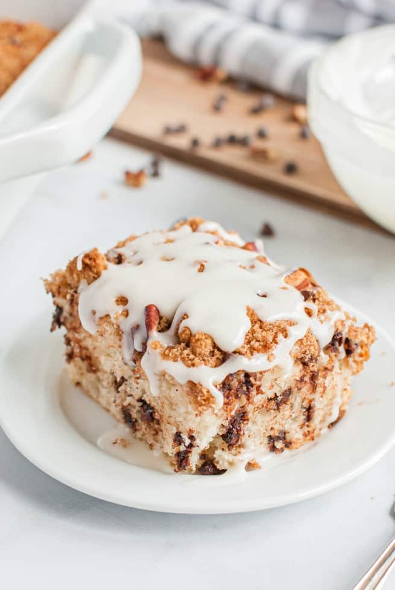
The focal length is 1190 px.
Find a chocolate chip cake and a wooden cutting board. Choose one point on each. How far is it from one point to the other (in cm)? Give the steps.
Chocolate chip cake: pixel (207, 346), depth ≈ 31.4 cm
Wooden cutting board: pixel (228, 160), depth ≈ 49.4 cm
Gap across the image ≈ 7.0 cm
Depth gap = 49.4 - 31.4 = 18.0 cm
Straight-line distance = sqrt(gap across the image^2 + depth gap^2) = sqrt(7.0^2 + 18.0^2) = 19.3 cm
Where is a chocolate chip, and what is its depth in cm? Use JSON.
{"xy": [234, 429], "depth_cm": 32.1}
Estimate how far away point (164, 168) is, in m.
0.505
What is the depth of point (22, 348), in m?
0.362
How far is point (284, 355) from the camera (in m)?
0.319
